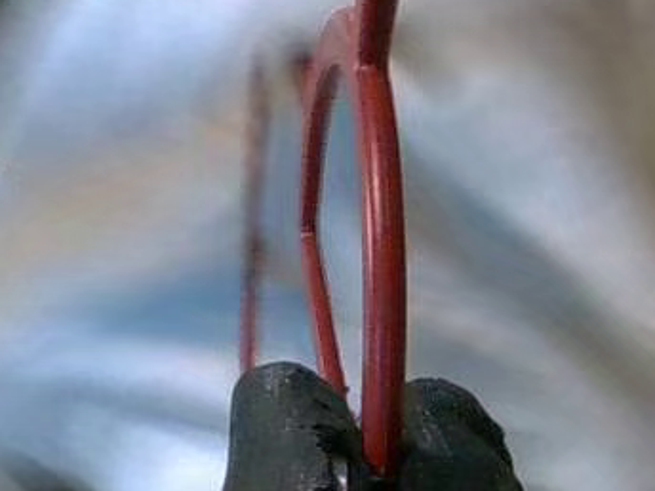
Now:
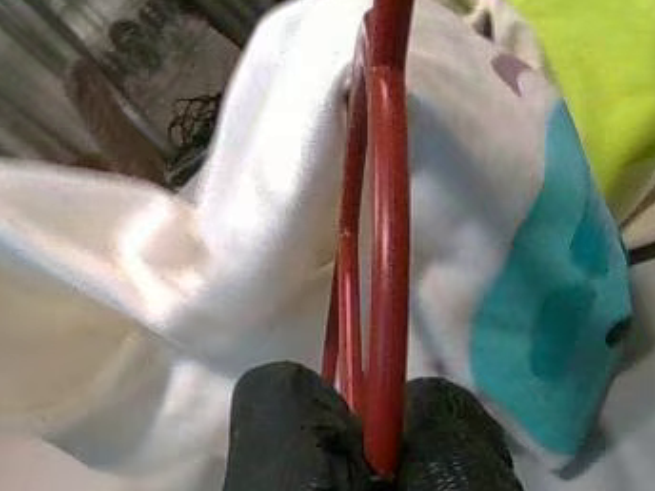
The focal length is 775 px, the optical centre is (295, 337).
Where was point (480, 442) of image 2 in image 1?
on the gripper
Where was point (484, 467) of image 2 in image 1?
on the gripper
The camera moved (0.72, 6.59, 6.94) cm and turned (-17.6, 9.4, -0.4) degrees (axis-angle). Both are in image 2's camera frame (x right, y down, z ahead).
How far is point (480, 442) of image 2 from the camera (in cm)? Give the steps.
Same point in image 1: it moves with the camera, so can't triangulate
Depth ≈ 7.6 cm
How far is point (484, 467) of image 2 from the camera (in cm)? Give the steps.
Same point in image 1: it moves with the camera, so can't triangulate
Depth ≈ 7.2 cm
